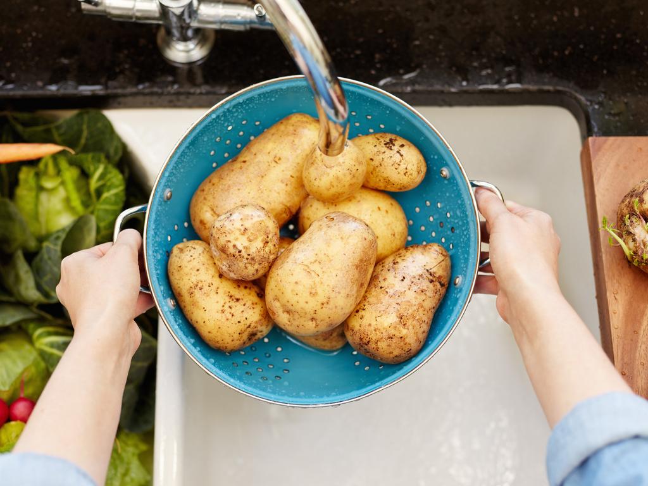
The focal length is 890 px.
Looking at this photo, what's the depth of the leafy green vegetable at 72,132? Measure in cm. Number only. 78.7
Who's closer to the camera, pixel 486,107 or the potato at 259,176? potato at 259,176
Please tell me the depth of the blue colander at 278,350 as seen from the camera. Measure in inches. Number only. 27.7
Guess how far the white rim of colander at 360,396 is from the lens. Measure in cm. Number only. 61.7
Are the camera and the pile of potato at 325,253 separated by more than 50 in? No
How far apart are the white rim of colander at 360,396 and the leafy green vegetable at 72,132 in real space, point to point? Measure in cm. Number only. 36.2
